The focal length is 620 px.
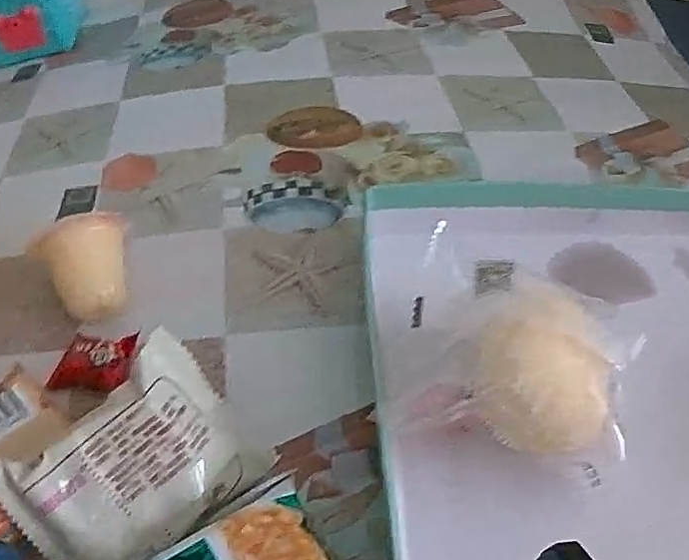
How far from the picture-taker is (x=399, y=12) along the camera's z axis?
0.424 metres

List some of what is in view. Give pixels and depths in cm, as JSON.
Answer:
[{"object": "wrapped pale bun", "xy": [536, 373], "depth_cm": 18.9}, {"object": "small pudding cup", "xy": [89, 266], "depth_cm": 23.9}]

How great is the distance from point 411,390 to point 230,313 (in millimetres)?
96

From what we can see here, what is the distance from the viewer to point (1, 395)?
0.194m

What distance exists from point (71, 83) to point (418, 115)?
23.0 centimetres

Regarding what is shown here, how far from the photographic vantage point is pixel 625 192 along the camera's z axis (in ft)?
0.905

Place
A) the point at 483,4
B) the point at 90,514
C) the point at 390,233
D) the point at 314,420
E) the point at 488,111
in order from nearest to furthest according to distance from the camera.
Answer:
1. the point at 90,514
2. the point at 314,420
3. the point at 390,233
4. the point at 488,111
5. the point at 483,4

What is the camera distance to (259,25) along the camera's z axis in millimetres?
413

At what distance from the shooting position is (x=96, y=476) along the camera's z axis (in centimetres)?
17.6

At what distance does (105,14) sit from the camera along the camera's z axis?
1.434 ft

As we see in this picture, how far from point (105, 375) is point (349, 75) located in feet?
0.794

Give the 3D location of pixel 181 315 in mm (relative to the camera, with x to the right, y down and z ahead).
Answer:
(-70, 15, 257)

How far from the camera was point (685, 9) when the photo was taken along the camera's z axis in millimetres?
485

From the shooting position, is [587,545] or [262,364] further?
[262,364]

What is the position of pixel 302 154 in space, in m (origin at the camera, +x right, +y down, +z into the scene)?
(-0.021, -0.067, 0.322)

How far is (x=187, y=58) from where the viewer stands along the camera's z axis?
0.387 m

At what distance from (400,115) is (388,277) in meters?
0.125

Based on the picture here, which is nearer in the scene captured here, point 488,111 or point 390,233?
point 390,233
